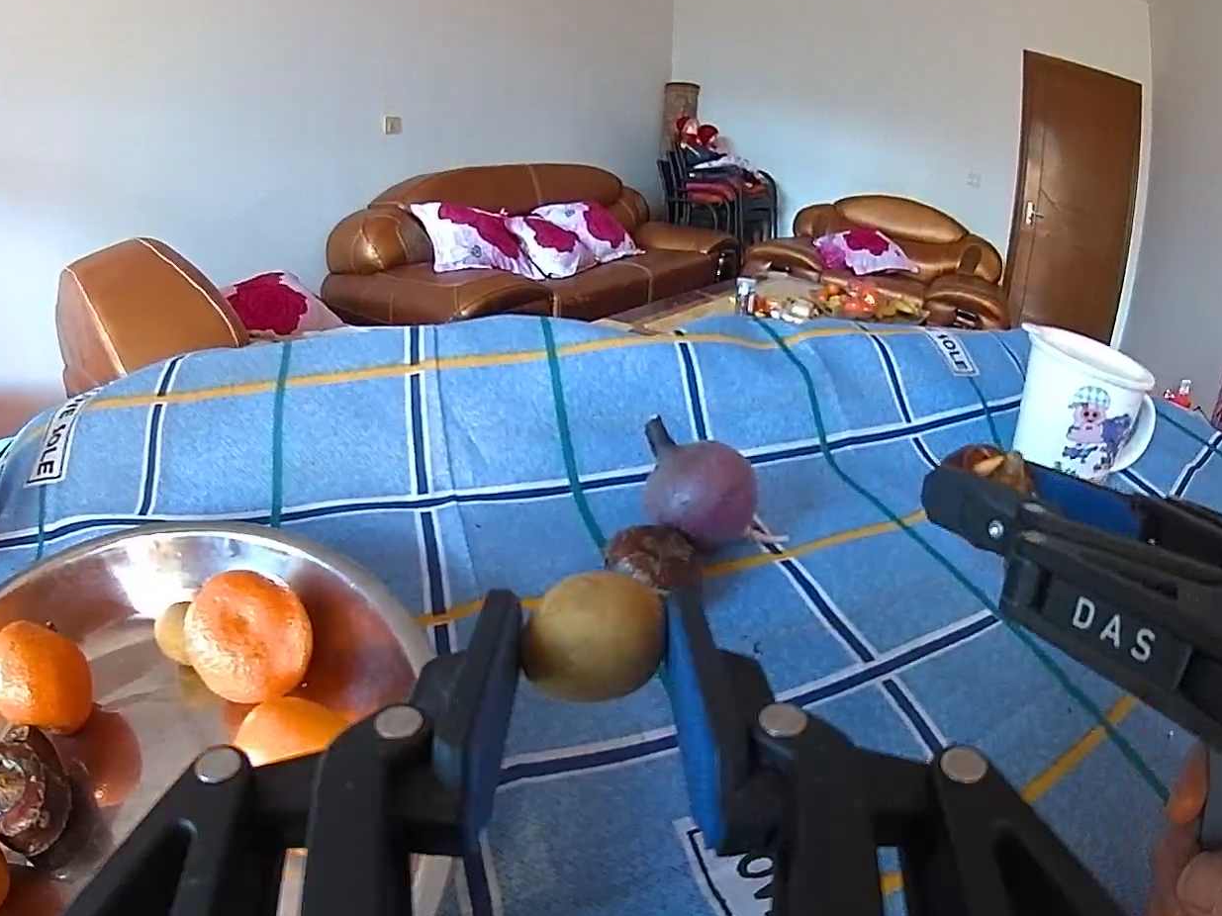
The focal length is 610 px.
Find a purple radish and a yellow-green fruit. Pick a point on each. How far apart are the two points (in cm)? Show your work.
Purple radish: pixel (699, 490), depth ~ 25.3 cm
Yellow-green fruit: pixel (595, 637), depth ~ 10.7 cm
Gap across the image ~ 4.8 cm
Depth gap = 25.3 - 10.7 = 14.6 cm
Straight-line distance = sqrt(gap across the image**2 + depth gap**2) = sqrt(4.8**2 + 14.6**2) = 15.4 cm
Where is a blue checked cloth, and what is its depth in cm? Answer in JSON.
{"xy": [468, 459], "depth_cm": 31.2}
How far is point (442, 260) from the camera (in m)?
2.200
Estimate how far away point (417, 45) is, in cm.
234.4
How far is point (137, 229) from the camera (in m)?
1.664
